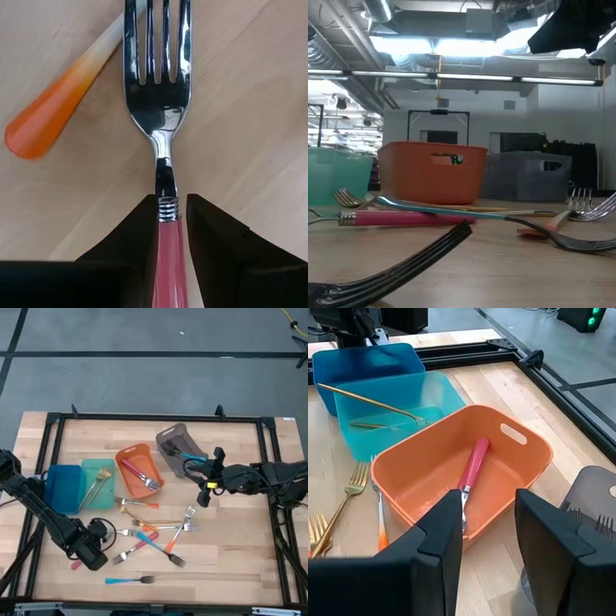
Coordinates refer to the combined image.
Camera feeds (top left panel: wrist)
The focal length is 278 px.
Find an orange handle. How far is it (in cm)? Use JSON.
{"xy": [54, 111], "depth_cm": 10.9}
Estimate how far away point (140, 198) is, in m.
0.126
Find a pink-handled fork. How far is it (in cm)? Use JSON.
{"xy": [160, 77], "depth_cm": 10.7}
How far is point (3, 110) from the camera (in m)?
0.111
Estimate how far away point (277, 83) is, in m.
0.117
